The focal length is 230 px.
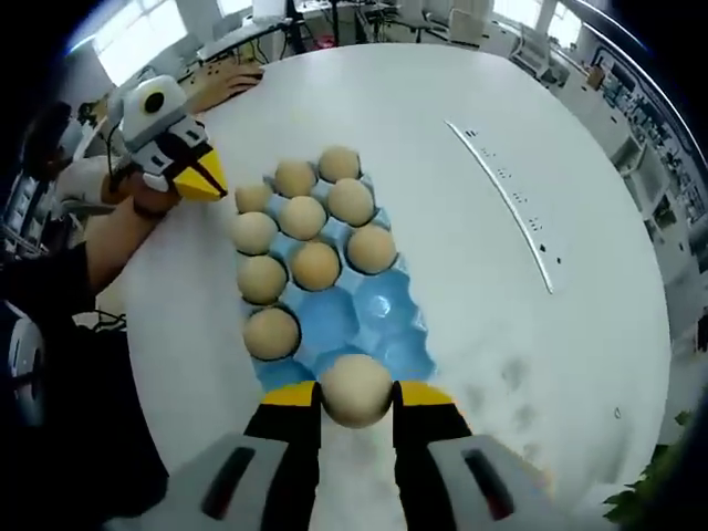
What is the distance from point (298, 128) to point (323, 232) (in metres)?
0.22

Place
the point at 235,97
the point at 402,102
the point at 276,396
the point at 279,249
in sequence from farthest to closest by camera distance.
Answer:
the point at 235,97 > the point at 402,102 > the point at 279,249 > the point at 276,396

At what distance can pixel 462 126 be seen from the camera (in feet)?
0.98

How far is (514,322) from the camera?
0.684 feet

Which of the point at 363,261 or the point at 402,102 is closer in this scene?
the point at 363,261

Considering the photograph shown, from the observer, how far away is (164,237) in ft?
0.83

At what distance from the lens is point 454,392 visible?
0.551 feet

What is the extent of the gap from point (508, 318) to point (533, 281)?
62mm

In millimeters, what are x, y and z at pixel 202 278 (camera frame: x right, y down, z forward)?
(-183, 5, 232)

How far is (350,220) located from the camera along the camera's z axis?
20.2 centimetres

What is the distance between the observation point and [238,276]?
17.7 cm

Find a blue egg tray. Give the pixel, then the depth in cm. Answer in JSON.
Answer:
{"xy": [376, 322], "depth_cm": 18.8}

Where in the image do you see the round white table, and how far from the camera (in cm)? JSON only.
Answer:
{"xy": [465, 89], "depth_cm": 34.4}

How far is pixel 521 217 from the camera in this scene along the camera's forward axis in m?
0.25

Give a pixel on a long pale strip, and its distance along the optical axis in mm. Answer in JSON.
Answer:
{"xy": [509, 205], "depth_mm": 251}

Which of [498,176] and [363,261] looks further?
[498,176]

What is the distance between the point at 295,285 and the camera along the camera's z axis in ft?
0.61

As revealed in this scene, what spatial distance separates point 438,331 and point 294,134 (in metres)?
0.33

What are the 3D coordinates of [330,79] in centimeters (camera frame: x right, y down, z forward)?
(-5.8, -40.1, 35.2)
